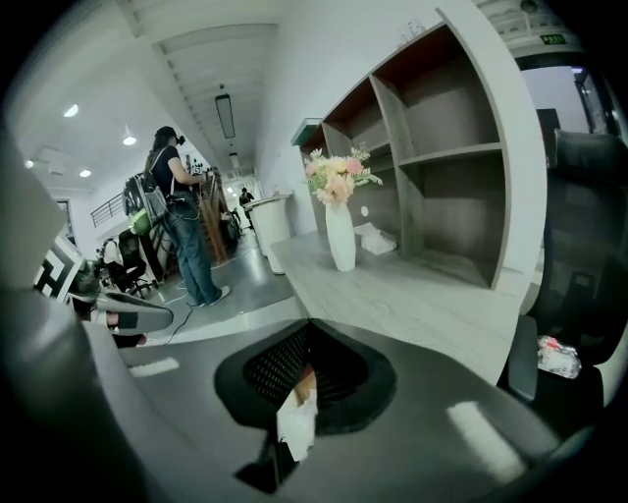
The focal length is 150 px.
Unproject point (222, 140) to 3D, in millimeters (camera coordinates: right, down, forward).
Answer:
(-1949, -2376, 2621)

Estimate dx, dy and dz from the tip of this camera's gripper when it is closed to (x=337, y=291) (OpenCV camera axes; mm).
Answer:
(73, 53, 243)

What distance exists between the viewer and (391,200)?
0.530 metres

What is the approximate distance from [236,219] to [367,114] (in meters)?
4.542

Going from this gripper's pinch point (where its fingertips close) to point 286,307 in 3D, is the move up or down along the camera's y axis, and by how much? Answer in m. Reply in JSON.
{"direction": "down", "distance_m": 0.408}

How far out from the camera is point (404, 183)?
35.7 centimetres

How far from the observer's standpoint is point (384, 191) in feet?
1.792

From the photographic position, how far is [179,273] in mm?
2435

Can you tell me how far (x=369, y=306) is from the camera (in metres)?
0.275

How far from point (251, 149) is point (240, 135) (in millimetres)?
881

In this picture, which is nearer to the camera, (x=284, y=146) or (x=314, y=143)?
(x=314, y=143)

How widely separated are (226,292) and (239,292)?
148 mm

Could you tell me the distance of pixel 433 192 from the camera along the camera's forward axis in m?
0.363

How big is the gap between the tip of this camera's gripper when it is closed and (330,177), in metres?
0.275

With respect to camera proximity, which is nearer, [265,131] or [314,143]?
[314,143]

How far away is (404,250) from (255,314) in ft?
3.392

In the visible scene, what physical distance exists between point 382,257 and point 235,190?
4.668m

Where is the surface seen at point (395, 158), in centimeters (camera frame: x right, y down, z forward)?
(22.9, -23.6, 32.8)

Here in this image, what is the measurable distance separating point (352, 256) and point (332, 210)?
5.67 inches

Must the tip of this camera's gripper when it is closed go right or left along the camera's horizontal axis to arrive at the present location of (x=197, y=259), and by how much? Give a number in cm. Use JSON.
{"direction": "left", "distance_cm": 88.6}

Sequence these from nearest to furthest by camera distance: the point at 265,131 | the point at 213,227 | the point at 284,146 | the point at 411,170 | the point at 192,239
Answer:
the point at 411,170, the point at 192,239, the point at 284,146, the point at 265,131, the point at 213,227

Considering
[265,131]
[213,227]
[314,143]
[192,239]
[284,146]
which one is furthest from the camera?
[213,227]

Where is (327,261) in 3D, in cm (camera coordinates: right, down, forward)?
(6.2, 5.1, 52.5)

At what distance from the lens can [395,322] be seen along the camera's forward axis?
0.219 metres

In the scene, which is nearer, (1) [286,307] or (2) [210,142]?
(1) [286,307]

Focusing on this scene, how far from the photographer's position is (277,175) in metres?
2.031

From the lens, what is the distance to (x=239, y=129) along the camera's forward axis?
8.057 feet
